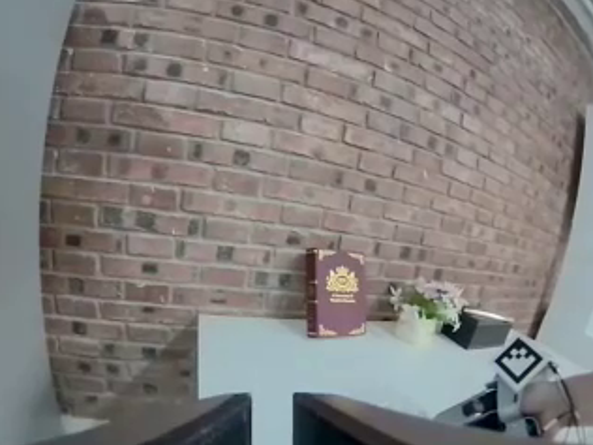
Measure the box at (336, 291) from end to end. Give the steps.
Physical size ~ 21.4 cm
Opposite edges: (336, 252), (336, 337)
Size in pixels = 337 - 252 = 85 px
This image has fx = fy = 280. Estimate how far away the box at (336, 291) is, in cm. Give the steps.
Depth = focal length * physical size / size in pixels = 280 * 21.4 / 85 = 70.5 cm
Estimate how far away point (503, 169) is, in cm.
88.1
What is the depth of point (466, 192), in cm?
85.0
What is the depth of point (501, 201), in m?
0.915
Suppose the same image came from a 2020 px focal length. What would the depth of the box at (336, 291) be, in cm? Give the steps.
Depth = focal length * physical size / size in pixels = 2020 * 21.4 / 85 = 508.6 cm
